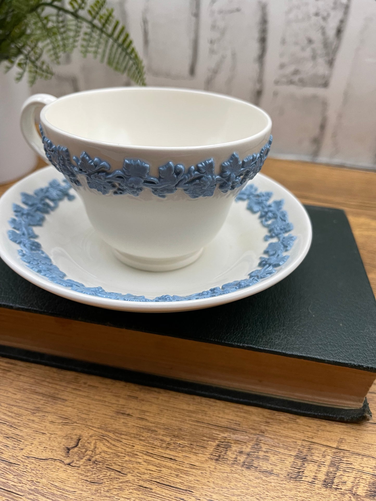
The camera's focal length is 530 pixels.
<question>Can u tell how long the cup rim at (146, 148) is
Use m.</question>
<answer>About 0.093 meters</answer>
<question>distance camera the cup foot at (157, 262)
Use m.</question>
<answer>About 0.250 meters</answer>
<question>What's the z-distance of the cup rim at (146, 148) from the camera, in m?</question>
<answer>About 0.199 meters</answer>
<question>I'd like the distance from the camera to the cup handle at (33, 119). Use m.</question>
<answer>About 0.275 meters</answer>
